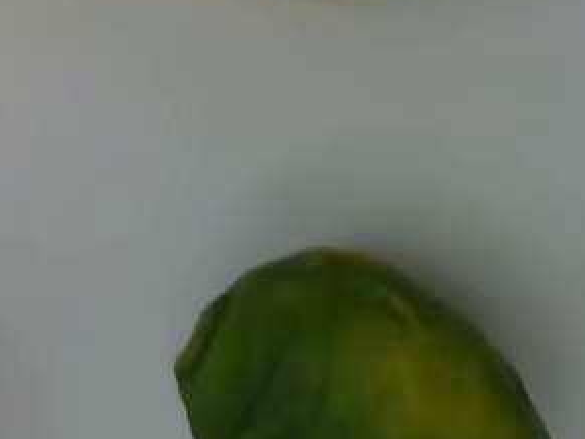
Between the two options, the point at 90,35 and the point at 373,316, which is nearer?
the point at 373,316

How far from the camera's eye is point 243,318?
0.27 meters

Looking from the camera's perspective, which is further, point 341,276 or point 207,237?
point 207,237

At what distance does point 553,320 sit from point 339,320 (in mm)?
73

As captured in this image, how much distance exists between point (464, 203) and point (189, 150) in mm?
70

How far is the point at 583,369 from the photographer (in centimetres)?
30.3

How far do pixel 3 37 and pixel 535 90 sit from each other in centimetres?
13.4

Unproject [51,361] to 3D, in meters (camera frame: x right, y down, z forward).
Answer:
(-0.059, 0.035, 0.306)

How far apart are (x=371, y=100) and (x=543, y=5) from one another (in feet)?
0.16

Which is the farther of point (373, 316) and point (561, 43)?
point (561, 43)

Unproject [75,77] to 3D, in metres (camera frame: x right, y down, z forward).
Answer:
(-0.054, -0.035, 0.308)

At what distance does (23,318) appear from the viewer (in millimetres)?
306

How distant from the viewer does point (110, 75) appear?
307mm

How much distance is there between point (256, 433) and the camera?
0.838 feet

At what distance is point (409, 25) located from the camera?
12.07 inches

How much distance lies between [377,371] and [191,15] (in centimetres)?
10.9

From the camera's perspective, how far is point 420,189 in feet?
1.00

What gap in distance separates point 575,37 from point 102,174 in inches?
4.89

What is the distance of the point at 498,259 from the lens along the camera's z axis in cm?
30.4

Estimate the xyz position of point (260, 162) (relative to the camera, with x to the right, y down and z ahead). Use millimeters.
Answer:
(-8, -14, 306)

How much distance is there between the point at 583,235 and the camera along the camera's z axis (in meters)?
0.30
